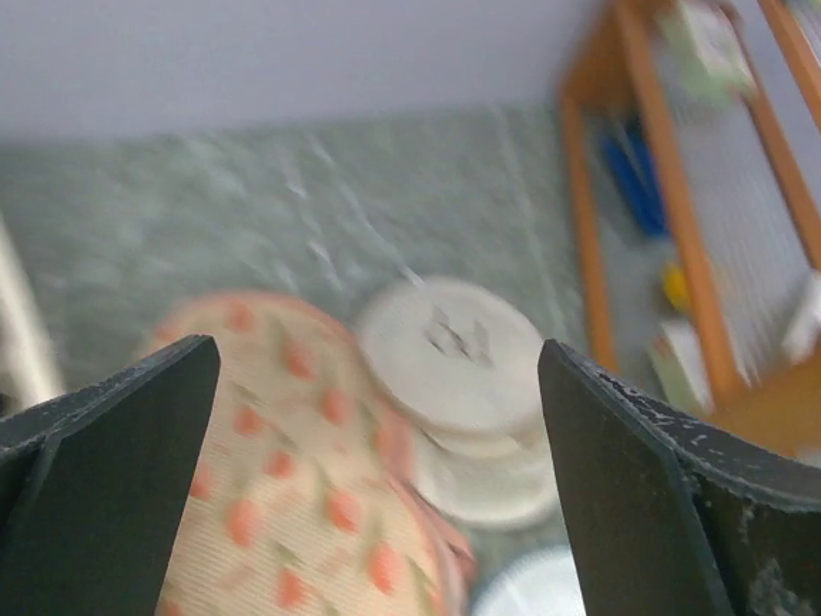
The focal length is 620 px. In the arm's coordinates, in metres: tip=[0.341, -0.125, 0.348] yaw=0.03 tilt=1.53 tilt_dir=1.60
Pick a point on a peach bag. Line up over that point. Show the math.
Peach bag: at (300, 504)
Where the gripper would land: (287, 588)
Error right in the picture ~ 0.002 m
Error up in the picture ~ 0.051 m
Picture right, in the arm's axes = (cos(yaw), sin(yaw)) = (cos(0.03), sin(0.03)) = (1.000, 0.030)
Picture up, in the arm's axes = (-sin(yaw), cos(yaw)) = (-0.030, 1.000)
Move = error right * picture right + error up * picture up = 0.002 * (1.000, 0.030) + 0.051 * (-0.030, 1.000) = (0.000, 0.051) m
Goal = tip + move = (0.341, -0.125) + (0.000, 0.051) = (0.341, -0.074) m
Distance to move = sqrt(0.000**2 + 0.051**2) = 0.051 m
Lined up before moving (within 0.02 m)? 0.051 >= 0.02, so no
